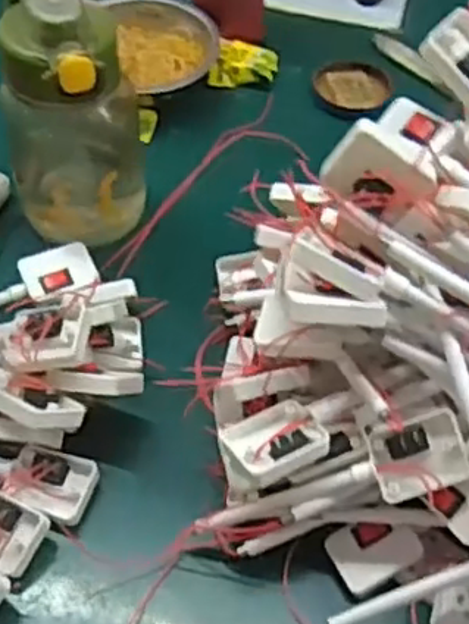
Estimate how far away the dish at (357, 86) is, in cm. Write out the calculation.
Edges: (312, 89), (392, 89)
True span ≈ 6.8 cm
Apparent span = 392 - 312 = 80 px
Focal length ≈ 860 px
Depth = focal length · true span / apparent span = 860 · 6.8 / 80 = 73.1 cm
